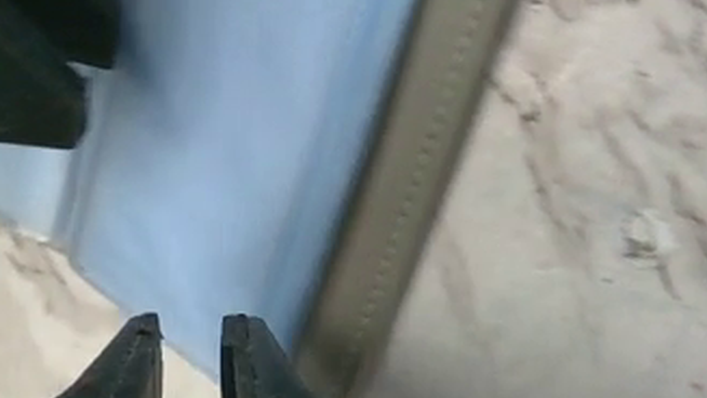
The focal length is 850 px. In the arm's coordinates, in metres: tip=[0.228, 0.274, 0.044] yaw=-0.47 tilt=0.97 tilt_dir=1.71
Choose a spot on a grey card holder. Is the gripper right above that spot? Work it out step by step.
Grey card holder: pixel (316, 1)
Going straight down, the gripper lands at: (268, 313)
Gap right in the image ~ 0.012 m
Gap up in the image ~ 0.059 m
Image right, in the arm's axes = (cos(yaw), sin(yaw)) = (cos(-0.47), sin(-0.47)) = (0.892, -0.453)
Image up, in the arm's axes = (-sin(yaw), cos(yaw)) = (0.453, 0.892)
Move = gap right * image right + gap up * image up = 0.012 * (0.892, -0.453) + 0.059 * (0.453, 0.892) = (0.037, 0.047) m
Goal = tip + move = (0.228, 0.274) + (0.037, 0.047) = (0.265, 0.321) m
Length of the move = sqrt(0.037**2 + 0.047**2) = 0.060 m
Lined up (within 0.02 m)? 0.060 >= 0.02, so no
